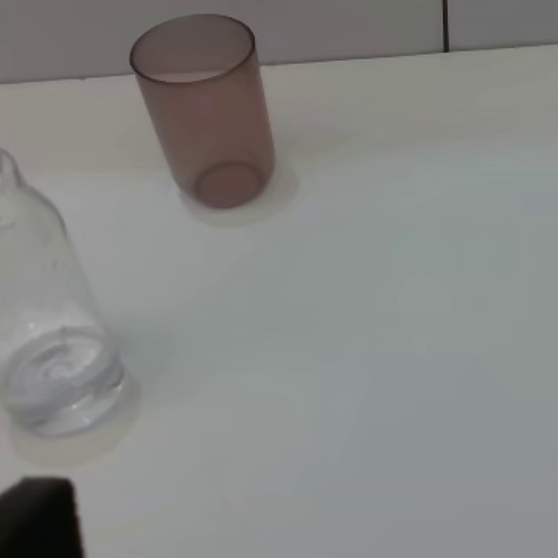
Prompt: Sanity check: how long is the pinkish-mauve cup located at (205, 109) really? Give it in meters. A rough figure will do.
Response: Around 0.12 m

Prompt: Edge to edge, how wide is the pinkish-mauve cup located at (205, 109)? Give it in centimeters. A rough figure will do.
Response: Around 7 cm

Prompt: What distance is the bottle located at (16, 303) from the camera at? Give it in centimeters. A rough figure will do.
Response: Around 40 cm

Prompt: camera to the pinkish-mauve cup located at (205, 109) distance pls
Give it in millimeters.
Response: Around 534 mm

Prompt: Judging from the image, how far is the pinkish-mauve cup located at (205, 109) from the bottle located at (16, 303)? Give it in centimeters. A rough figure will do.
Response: Around 18 cm

